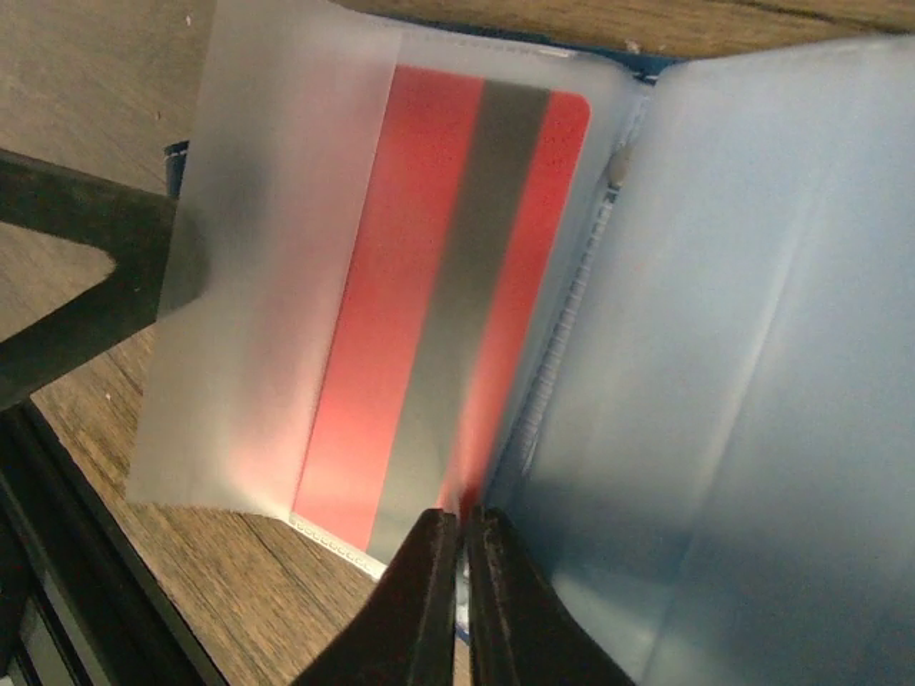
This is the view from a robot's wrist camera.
The Euclidean distance from the gripper fingertips to the red credit card at x=416, y=313 is 4 centimetres.
